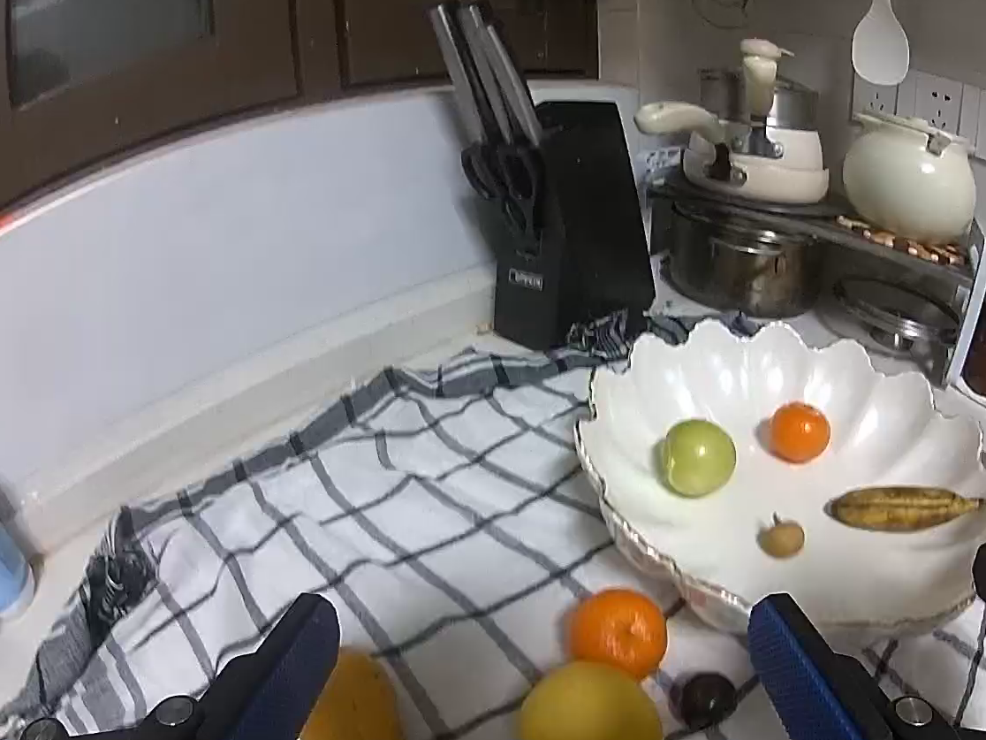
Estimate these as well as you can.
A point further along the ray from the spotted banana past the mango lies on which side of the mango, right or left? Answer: left
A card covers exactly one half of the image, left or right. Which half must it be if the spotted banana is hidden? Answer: right
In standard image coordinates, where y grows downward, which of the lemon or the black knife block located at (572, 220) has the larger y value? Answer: the lemon
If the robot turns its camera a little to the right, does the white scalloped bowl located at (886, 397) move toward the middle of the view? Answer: yes
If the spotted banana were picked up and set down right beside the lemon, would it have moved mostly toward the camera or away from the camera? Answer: toward the camera
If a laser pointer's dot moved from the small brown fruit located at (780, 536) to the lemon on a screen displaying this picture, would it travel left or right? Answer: left
